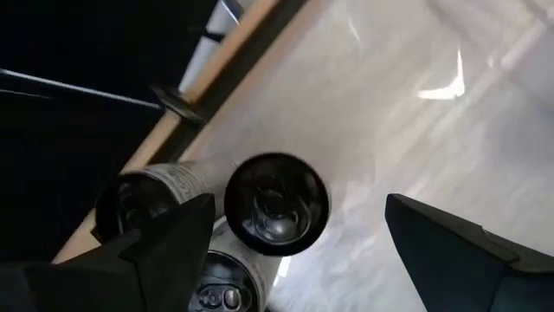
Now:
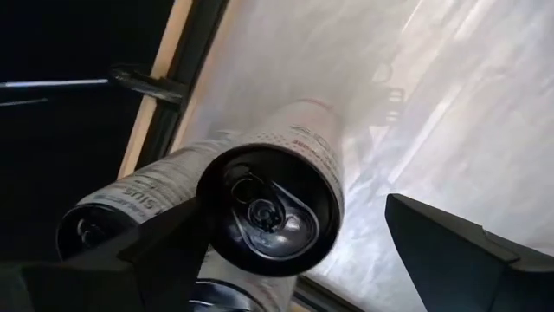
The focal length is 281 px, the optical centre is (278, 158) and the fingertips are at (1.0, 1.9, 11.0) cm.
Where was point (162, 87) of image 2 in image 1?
[190, 108]
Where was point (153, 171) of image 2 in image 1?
[183, 165]
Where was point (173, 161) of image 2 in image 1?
[196, 163]
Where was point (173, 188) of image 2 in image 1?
[197, 181]
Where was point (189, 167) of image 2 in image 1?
[209, 170]
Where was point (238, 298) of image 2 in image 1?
[237, 272]
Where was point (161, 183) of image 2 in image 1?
[190, 175]
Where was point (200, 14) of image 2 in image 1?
[239, 62]
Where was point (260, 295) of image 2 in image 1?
[254, 273]
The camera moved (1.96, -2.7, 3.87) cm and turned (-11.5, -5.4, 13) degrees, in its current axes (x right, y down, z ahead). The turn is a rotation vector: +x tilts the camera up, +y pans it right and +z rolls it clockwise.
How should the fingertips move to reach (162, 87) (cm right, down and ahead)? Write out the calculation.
Match in image 1: (190, 108)
Lens distortion: small
Without the rotation = (190, 108) rotated by (11.5, 5.4, -13) degrees = (199, 69)
Parallax in x = 199 − 162 = 37 px
Pixels from centre = 199 − 278 = -79 px
Depth = (focal length × move right − pixels from centre × move ahead) / parallax = (281 × 1.96 − (-79) × 3.87) / 37 = (550.76 − (-305.73)) / 37 = 856.49 / 37 = 23.1 cm
Right of the camera = (x − centre x) × depth / focal length = (162 − 278) × 23.1 / 281 = -9.5 cm
Down from the camera = (y − centre y) × depth / focal length = (87 − 158) × 23.1 / 281 = -5.8 cm
Offset = (right, down, depth) − fingertips = (-9.5, -5.8, 23.1) − (1.0, 1.9, 11.0) = (-10.5, -7.7, 12.1) cm
Is that point where the fingertips would close? no
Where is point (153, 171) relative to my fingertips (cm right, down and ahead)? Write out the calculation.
Match in image 1: (183, 165)
Lens distortion: small
Without the rotation = (183, 165) rotated by (11.5, 5.4, -13) degrees = (209, 127)
Parallax in x = 209 − 153 = 56 px
Pixels from centre = 209 − 278 = -69 px
Depth = (focal length × move right − pixels from centre × move ahead) / parallax = (281 × 1.96 − (-69) × 3.87) / 56 = (550.76 − (-267.03)) / 56 = 817.79 / 56 = 14.6 cm
Right of the camera = (x − centre x) × depth / focal length = (153 − 278) × 14.6 / 281 = -6.5 cm
Down from the camera = (y − centre y) × depth / focal length = (171 − 158) × 14.6 / 281 = 0.7 cm
Offset = (right, down, depth) − fingertips = (-6.5, 0.7, 14.6) − (1.0, 1.9, 11.0) = (-7.5, -1.2, 3.6) cm
Is that point where the fingertips would close? no
